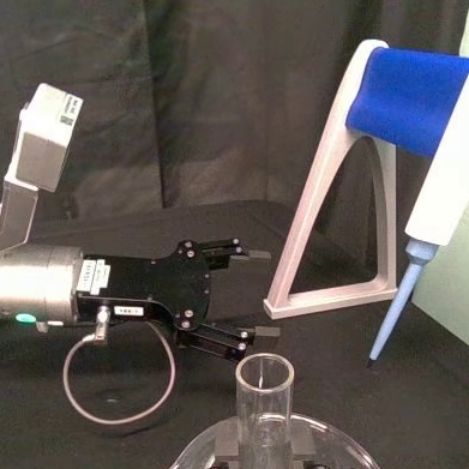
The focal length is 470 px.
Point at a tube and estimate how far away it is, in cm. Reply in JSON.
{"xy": [264, 373], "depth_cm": 14.6}
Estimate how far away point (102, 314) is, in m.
0.338
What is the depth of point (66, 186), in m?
0.723
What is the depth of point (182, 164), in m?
0.779
